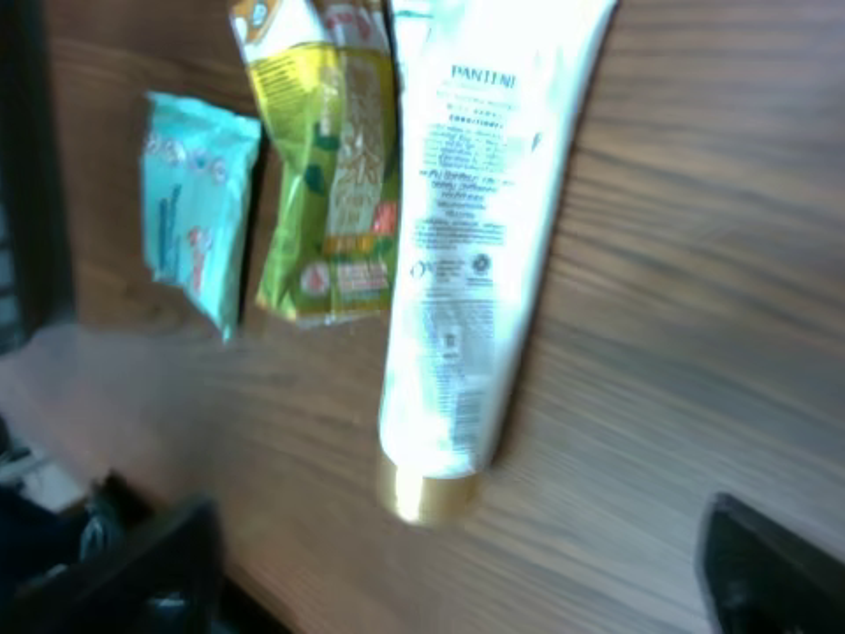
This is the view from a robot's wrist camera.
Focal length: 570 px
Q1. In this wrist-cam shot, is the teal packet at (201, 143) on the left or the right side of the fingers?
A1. Left

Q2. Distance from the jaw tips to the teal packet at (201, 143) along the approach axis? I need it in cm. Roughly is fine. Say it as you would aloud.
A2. Twenty-four centimetres

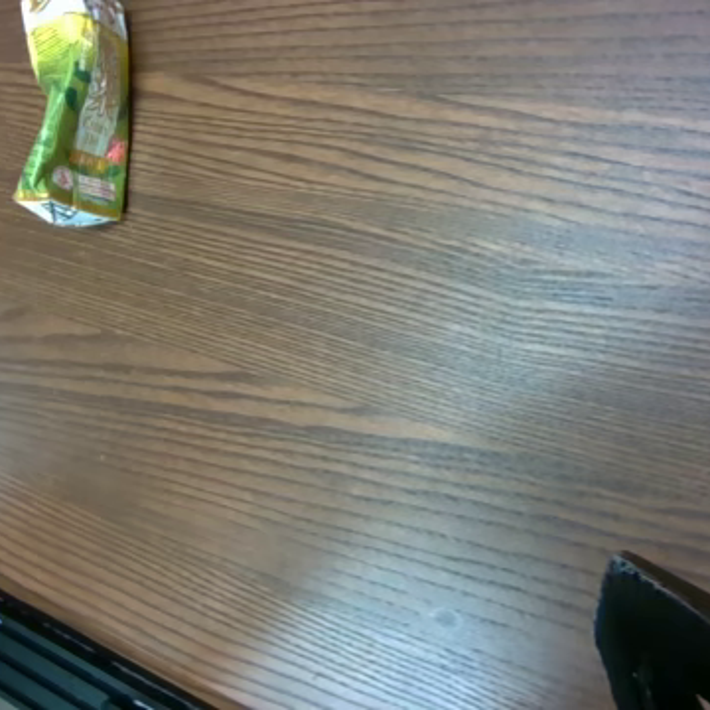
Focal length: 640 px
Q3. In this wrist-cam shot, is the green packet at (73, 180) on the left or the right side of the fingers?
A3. Left

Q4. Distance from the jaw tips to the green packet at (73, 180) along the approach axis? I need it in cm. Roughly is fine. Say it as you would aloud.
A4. Thirty-one centimetres

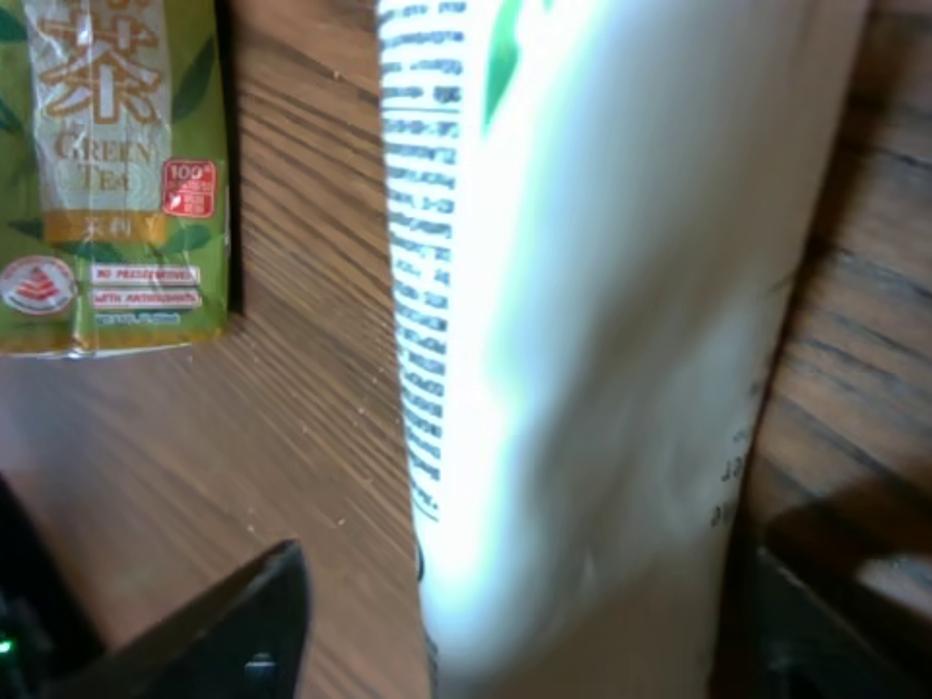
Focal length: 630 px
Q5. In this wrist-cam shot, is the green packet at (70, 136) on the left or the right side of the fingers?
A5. Left

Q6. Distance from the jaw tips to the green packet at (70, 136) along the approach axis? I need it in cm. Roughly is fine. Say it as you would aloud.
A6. Seven centimetres

